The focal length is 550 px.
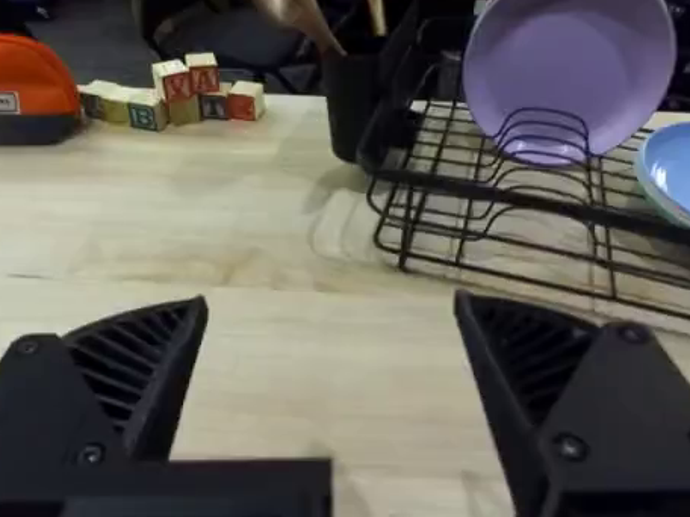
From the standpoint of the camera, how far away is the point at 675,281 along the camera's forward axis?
17.19 inches

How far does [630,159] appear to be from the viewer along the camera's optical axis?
57.0 centimetres

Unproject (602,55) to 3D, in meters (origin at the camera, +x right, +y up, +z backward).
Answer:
(0.233, 0.185, -0.508)

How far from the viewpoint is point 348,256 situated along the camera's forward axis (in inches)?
17.30

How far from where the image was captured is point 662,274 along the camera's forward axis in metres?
0.44

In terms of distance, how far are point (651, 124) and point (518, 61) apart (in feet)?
0.66

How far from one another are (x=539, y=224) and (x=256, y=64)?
1517mm

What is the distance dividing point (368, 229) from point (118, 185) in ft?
0.76

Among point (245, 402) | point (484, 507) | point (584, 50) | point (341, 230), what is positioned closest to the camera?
point (484, 507)

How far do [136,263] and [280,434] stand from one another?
0.19 metres

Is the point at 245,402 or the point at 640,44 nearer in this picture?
the point at 245,402

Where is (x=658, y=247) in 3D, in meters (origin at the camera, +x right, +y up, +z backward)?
(0.259, 0.010, -0.468)

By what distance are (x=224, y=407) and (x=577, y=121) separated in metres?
0.42

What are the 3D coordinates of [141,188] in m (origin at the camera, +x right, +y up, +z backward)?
(-0.184, 0.064, -0.493)

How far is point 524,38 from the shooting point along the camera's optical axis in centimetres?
51.9

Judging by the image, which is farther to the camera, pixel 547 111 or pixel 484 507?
pixel 547 111

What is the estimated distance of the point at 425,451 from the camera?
12.66 inches

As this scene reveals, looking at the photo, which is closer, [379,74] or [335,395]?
[335,395]

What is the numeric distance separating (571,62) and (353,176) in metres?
0.23

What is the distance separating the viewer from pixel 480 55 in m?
0.53

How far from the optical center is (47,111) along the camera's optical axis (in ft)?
1.72

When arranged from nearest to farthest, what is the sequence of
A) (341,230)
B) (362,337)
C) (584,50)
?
(362,337) < (341,230) < (584,50)

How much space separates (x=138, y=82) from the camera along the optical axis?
7.856 ft
